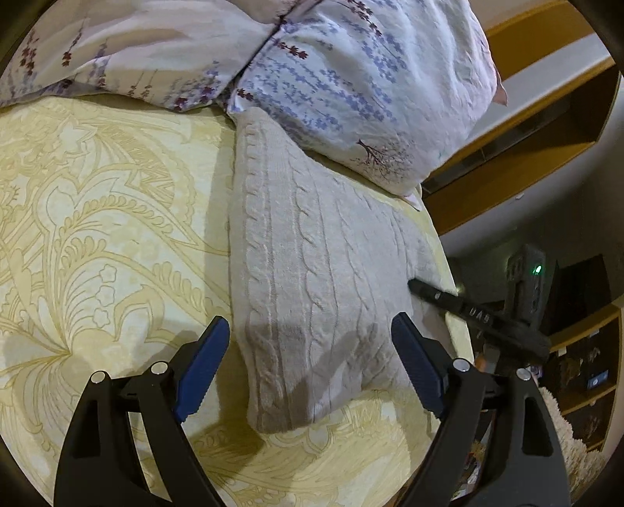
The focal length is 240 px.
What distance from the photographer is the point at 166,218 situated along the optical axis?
13.6cm

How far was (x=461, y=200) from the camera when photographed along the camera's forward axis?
1.409 m

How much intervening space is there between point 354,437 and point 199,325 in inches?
6.38

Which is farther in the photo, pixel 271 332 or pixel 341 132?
pixel 341 132

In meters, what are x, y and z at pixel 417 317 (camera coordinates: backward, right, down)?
(-0.242, 0.118, 0.071)

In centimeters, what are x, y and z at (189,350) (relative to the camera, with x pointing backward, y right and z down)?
(-7.8, -4.6, 3.7)

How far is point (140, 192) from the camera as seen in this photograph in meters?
0.128

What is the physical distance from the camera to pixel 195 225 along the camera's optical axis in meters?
0.150

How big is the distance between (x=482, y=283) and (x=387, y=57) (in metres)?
4.138

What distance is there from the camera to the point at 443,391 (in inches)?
2.45

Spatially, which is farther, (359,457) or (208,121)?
(208,121)

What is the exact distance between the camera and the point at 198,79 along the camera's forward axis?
15.5cm

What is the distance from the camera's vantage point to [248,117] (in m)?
0.185

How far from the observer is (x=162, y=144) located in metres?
0.151

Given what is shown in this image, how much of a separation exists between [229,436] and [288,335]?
77mm

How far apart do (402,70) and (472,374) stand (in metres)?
0.282

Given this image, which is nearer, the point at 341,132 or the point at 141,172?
the point at 141,172
